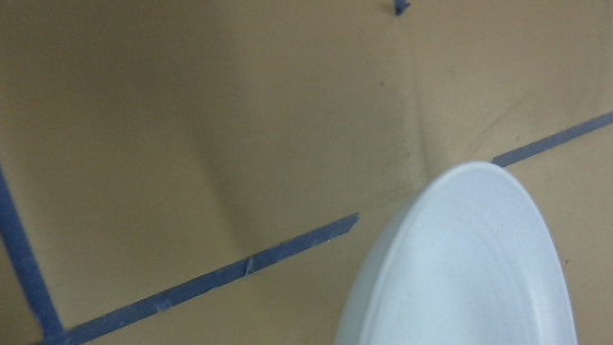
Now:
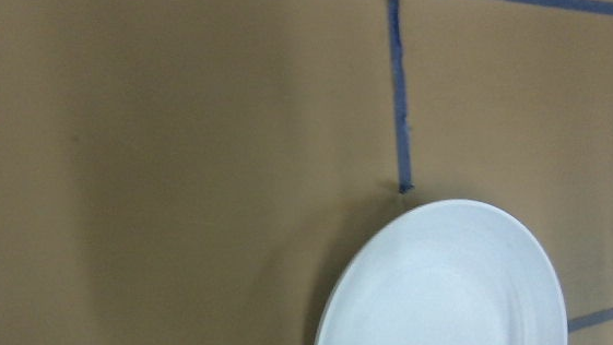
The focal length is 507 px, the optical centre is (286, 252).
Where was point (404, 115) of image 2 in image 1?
out of view
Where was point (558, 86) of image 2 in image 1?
out of view
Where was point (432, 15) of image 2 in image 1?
out of view
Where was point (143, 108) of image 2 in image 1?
out of view
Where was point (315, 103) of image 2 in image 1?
out of view
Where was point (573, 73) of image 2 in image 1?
out of view
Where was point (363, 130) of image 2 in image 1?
out of view
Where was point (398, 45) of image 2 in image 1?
out of view
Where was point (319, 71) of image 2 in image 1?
out of view
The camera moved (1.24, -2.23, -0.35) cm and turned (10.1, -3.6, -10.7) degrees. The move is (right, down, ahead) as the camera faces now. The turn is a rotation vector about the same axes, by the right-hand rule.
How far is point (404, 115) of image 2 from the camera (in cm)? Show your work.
Same point in image 1: out of view, so can't triangulate
Depth ≈ 31.9 cm
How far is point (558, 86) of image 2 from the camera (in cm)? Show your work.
Same point in image 1: out of view, so can't triangulate
Depth ≈ 37.0 cm
